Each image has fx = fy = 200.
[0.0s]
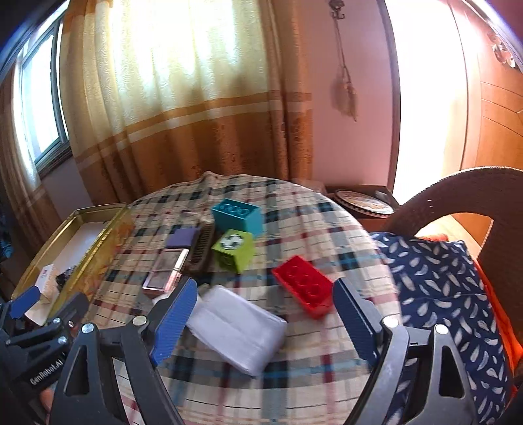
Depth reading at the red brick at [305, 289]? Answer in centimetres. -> ~16.4 cm.
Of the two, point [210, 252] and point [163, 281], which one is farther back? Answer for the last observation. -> Point [210, 252].
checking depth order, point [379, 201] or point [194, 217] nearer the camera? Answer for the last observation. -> Point [194, 217].
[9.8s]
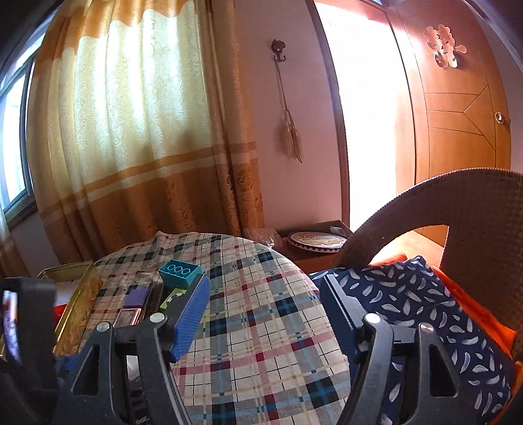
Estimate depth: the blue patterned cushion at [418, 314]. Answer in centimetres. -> ~21.5 cm.
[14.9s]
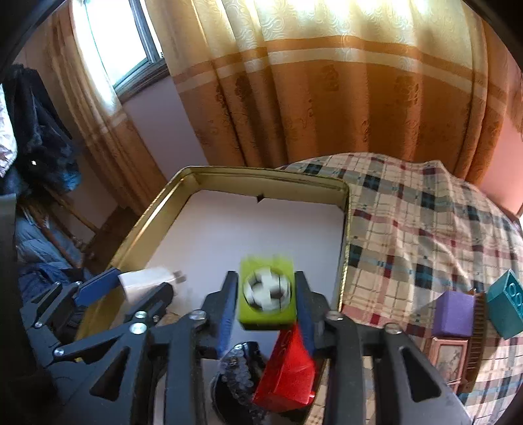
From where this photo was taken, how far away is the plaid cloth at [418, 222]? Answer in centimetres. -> ~17.8 cm.
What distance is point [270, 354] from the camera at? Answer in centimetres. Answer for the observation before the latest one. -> ~16.1 cm.
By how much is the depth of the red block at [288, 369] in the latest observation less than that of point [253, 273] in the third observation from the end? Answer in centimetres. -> 14.0 cm.
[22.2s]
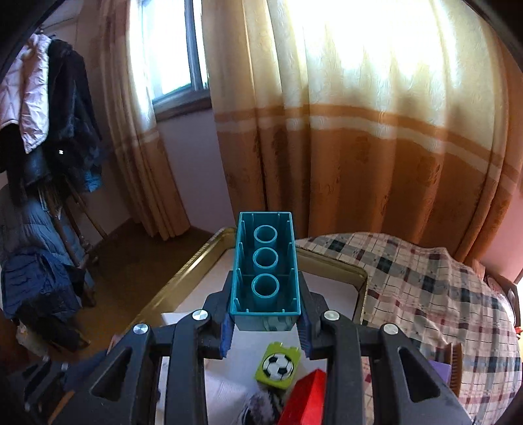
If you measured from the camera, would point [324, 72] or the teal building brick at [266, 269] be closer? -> The teal building brick at [266, 269].
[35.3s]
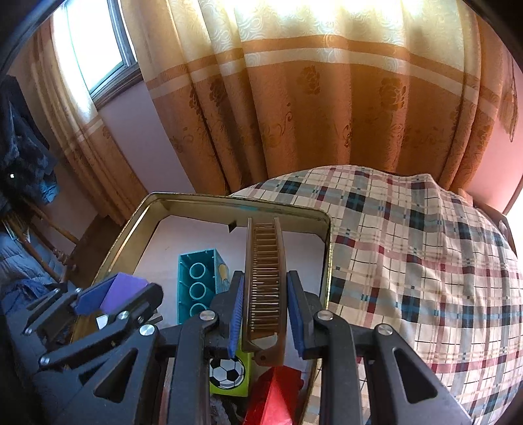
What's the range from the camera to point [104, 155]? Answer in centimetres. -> ~77.2 cm.
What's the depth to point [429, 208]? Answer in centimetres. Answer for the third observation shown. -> ~18.3 cm.
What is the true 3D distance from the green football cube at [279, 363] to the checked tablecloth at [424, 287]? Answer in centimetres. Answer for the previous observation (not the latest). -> ~23.0 cm.
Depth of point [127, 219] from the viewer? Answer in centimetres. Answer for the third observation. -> ~135.2 cm.
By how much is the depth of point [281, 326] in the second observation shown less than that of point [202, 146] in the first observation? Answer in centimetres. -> 45.9 cm.
